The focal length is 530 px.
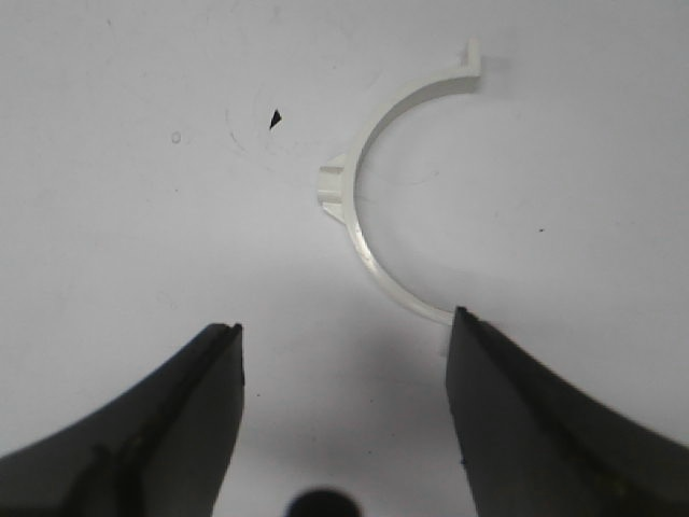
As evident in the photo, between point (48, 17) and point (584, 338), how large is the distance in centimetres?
31.5

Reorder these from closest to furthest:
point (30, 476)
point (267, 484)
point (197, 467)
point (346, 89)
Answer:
1. point (30, 476)
2. point (197, 467)
3. point (267, 484)
4. point (346, 89)

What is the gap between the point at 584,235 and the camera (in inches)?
9.99

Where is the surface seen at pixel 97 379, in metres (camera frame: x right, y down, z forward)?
(-0.118, 0.069, 0.253)

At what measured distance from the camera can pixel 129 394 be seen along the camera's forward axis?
0.086 meters

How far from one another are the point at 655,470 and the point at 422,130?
215 millimetres

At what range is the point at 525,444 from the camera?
0.083 meters

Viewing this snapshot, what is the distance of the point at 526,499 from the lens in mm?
81

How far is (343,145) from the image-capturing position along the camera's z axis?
264 mm

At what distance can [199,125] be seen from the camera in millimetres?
268

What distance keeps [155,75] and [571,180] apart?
0.704 ft

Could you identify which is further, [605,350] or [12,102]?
[12,102]

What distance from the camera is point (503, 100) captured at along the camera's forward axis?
26.4cm

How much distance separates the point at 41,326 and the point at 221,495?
0.388ft

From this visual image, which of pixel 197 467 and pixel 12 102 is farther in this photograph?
pixel 12 102

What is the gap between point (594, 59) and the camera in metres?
0.266

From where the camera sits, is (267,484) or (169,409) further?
(267,484)

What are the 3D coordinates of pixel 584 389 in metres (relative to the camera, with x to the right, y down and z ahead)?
(0.109, 0.071, 0.244)

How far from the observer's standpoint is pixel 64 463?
2.56 inches

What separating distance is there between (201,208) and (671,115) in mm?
235

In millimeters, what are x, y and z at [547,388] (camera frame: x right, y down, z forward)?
(33, 25, 88)

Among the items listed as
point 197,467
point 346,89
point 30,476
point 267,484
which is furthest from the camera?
point 346,89

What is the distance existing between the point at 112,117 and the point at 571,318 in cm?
24.6
